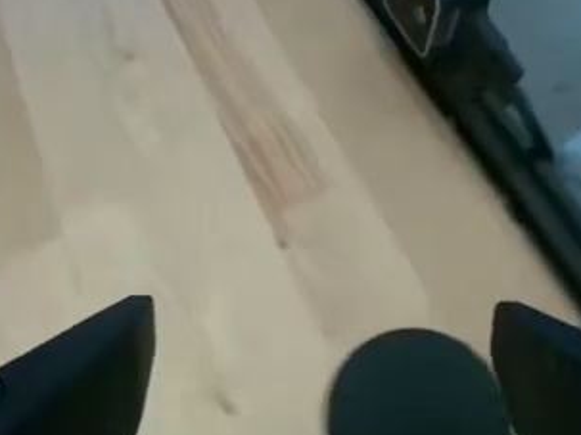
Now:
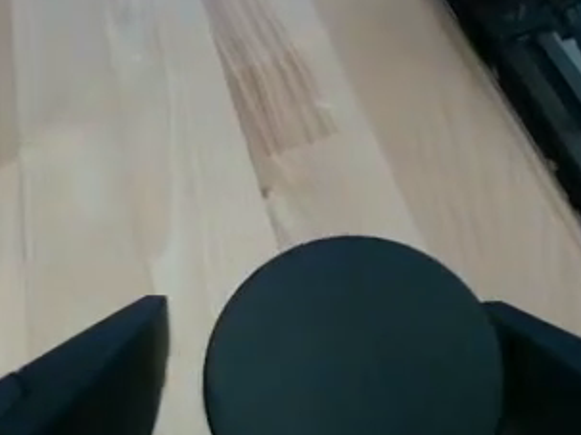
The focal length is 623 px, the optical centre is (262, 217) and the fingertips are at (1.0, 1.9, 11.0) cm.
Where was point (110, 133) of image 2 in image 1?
[140, 205]
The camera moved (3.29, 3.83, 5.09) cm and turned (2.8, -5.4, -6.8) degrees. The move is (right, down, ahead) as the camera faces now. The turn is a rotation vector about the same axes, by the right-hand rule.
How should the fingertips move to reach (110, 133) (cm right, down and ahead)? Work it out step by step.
In image 1: (140, 205)
Lens distortion: small
With the camera's turn undone = (140, 205) rotated by (-2.8, 5.4, 6.8) degrees = (200, 225)
Shift in y = 225 - 133 = 92 px
Pixels from centre = 225 - 217 = 8 px
Depth = (focal length * move down - pixels from centre * move ahead) / shift = (623 * 3.83 - 8 * 5.09) / 92 = (2386.09 - 40.72) / 92 = 2345.37 / 92 = 25.5 cm
Right of the camera = (x - centre x) * depth / focal length = (110 - 262) * 25.5 / 623 = -6.2 cm
Down from the camera = (y - centre y) * depth / focal length = (133 - 217) * 25.5 / 623 = -3.4 cm
Offset = (right, down, depth) - fingertips = (-6.2, -3.4, 25.5) - (1.0, 1.9, 11.0) = (-7.2, -5.3, 14.5) cm
Between the fingers? no
